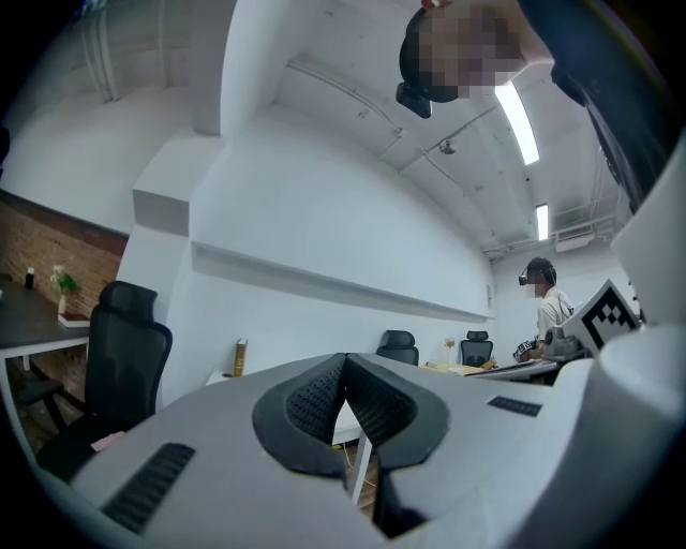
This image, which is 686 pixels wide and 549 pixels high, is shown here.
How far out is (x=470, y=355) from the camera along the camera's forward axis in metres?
2.081

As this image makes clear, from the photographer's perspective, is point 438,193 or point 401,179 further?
point 438,193

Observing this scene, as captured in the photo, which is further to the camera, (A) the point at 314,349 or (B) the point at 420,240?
(B) the point at 420,240

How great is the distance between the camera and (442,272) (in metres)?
2.004

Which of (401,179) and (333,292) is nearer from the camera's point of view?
(333,292)

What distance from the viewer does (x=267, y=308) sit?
99.1 cm

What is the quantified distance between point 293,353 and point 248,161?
139.6cm

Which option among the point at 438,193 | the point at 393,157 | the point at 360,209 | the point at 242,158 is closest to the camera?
the point at 242,158

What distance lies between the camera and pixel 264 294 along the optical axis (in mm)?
995

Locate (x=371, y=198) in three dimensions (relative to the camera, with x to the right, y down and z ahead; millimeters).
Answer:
(266, -739, 1505)

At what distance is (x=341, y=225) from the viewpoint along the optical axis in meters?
1.241

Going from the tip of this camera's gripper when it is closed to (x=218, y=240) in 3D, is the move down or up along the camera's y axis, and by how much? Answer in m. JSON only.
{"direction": "up", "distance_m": 0.239}

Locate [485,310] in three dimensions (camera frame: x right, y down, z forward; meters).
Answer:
(3.233, 0.852, 2.990)

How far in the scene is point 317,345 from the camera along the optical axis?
3.650 ft

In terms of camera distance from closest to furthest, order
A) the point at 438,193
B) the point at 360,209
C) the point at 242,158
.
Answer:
the point at 242,158 < the point at 360,209 < the point at 438,193

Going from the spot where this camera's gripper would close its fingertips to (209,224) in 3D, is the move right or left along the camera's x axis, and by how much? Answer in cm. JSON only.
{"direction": "left", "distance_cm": 78.2}

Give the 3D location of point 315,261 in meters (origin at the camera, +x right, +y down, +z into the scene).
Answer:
(-0.193, -0.083, 1.068)

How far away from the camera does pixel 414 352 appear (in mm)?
1424

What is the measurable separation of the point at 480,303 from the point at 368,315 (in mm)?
3081

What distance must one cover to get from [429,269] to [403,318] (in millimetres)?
700

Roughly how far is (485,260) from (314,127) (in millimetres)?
4943

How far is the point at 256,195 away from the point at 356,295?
1.059 meters

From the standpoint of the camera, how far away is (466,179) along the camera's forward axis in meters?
1.867

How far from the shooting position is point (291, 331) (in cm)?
103.9

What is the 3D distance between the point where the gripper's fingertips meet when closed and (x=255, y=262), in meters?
1.045

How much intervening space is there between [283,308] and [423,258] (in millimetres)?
1604

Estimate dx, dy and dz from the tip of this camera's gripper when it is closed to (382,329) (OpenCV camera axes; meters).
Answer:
(0.340, 0.469, 1.322)
